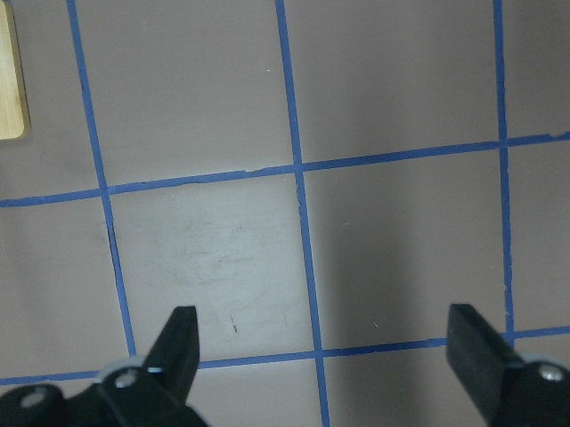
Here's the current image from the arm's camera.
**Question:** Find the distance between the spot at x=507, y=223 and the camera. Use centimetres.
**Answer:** 49.6 cm from the camera.

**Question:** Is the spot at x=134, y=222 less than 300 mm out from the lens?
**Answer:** no

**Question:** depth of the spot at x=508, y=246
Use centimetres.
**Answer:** About 50.0 cm from the camera.

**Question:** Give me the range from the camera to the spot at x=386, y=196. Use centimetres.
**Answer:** 49.5 cm or so.

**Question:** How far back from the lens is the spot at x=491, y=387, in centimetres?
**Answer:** The camera is 11.2 cm from the spot at x=491, y=387.

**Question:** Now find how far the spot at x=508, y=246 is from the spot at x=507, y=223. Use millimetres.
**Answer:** ~29 mm

